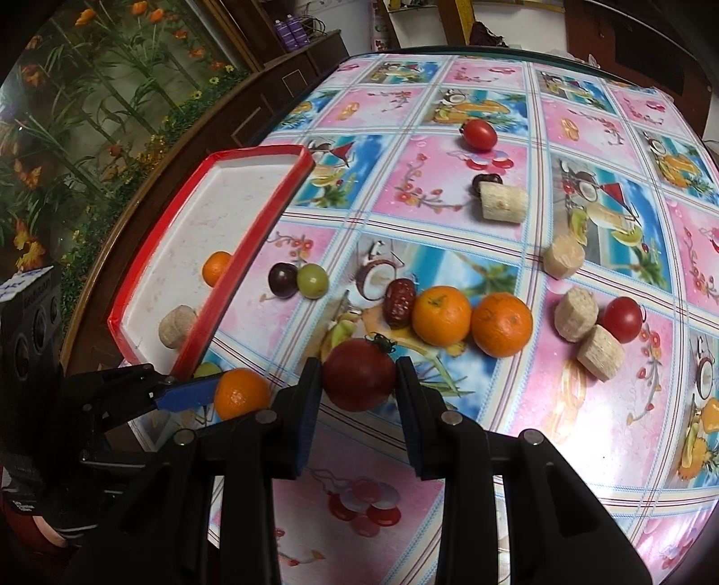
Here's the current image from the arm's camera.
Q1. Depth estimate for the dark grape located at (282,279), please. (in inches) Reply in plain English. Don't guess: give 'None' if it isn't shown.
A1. Approximately 8.0 inches.

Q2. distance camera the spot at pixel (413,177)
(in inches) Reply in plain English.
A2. 9.2 inches or so.

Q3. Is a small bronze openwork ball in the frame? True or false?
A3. false

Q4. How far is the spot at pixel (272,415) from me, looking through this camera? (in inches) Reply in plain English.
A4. Its depth is about 3.0 inches.

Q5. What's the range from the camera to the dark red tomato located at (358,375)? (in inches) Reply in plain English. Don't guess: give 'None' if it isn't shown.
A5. 4.1 inches.

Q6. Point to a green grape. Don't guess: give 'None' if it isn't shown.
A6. (312,279)

